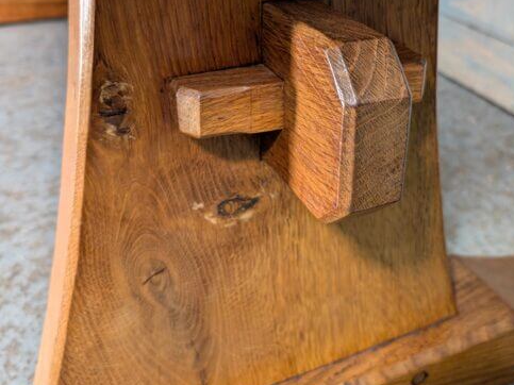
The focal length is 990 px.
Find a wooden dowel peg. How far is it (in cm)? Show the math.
Pixel: (230, 102)
Edge pixels: (176, 105), (283, 98)
Span in the image = √((283 - 176)² + (105 - 98)²) = 107 px
Actual span ≈ 5.5 cm
Depth = focal length · actual span / span in the image = 990 · 5.5 / 107 = 50.9 cm
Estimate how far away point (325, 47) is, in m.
0.48
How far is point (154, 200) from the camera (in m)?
0.55
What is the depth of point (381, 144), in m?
0.49
